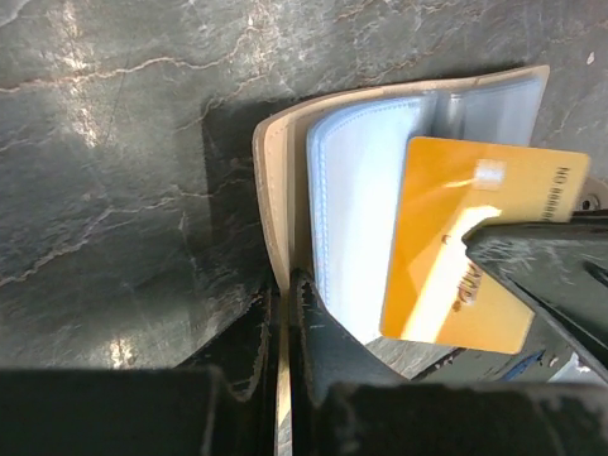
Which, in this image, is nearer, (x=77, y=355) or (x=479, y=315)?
(x=77, y=355)

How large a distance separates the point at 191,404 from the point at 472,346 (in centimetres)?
17.4

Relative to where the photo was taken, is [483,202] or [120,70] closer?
[120,70]

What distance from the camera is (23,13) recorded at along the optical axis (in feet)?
0.277

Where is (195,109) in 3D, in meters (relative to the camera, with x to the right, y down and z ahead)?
(-0.025, -0.027, 0.114)

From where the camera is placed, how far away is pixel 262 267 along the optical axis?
0.149m

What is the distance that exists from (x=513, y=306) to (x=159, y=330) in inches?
4.87

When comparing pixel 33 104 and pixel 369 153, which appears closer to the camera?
pixel 33 104

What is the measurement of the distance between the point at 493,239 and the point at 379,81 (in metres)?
0.063

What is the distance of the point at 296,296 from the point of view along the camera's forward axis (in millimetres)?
123

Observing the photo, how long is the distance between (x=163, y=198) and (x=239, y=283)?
0.039 metres

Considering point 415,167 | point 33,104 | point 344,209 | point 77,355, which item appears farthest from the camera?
point 415,167

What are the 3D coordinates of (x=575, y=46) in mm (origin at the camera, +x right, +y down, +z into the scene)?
(125, -84, 228)

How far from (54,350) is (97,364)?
0.013 meters

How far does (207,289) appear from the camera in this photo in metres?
0.138

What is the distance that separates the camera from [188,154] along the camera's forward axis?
11.7 cm

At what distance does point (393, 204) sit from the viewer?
163 mm

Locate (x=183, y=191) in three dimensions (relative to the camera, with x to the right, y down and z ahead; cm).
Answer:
(-2.9, -0.9, 12.0)

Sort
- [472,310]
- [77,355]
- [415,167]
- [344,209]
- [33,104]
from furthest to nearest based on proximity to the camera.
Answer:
[472,310] → [415,167] → [344,209] → [77,355] → [33,104]

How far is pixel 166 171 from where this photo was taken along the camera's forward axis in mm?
115

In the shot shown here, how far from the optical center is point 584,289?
0.164 m

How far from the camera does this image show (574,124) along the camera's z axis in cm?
26.2
